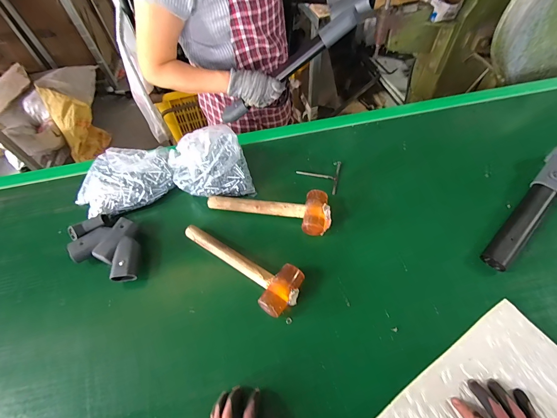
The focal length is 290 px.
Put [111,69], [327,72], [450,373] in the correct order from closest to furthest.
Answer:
[450,373] < [327,72] < [111,69]

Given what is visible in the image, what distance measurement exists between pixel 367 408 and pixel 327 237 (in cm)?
31.1

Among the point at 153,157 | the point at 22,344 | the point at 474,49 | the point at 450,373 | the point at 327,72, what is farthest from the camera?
the point at 327,72

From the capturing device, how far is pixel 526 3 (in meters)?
0.784

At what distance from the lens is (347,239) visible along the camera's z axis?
640 millimetres

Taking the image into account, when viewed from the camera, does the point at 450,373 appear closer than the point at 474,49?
Yes

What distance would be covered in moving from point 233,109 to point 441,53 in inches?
31.52

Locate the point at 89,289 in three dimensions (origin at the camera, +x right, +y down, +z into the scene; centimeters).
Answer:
(-40.5, 17.2, 63.0)

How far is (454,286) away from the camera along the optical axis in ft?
1.870

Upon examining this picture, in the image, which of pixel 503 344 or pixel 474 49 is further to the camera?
pixel 474 49

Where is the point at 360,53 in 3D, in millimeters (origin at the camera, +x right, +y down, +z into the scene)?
(619, -1173, 2223)

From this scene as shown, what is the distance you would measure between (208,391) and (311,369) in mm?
190

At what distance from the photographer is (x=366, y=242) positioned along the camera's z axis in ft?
2.098

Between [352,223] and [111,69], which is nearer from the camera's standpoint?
[352,223]

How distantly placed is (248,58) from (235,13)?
122mm

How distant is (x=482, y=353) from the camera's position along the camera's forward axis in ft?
1.657

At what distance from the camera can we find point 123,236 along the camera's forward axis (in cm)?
63.5

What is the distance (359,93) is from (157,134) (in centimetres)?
132.2

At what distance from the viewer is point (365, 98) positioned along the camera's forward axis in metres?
2.102

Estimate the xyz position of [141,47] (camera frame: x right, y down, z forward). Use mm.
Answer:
(-321, -379, 691)

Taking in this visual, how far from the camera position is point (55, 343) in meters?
0.572

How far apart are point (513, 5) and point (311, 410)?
3.670 ft

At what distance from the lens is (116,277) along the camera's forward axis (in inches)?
23.44
